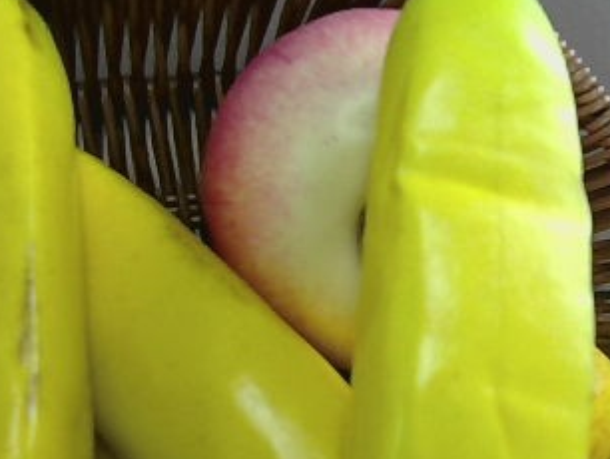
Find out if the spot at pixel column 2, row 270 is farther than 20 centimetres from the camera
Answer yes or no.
No
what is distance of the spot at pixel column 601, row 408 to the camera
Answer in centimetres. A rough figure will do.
22 centimetres
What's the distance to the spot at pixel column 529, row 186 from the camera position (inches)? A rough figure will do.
6 inches
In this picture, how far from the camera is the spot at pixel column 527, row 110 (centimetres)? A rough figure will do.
14 centimetres
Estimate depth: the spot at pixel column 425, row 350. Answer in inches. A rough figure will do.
5 inches
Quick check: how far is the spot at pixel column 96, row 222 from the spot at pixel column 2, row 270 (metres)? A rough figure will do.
0.03 metres
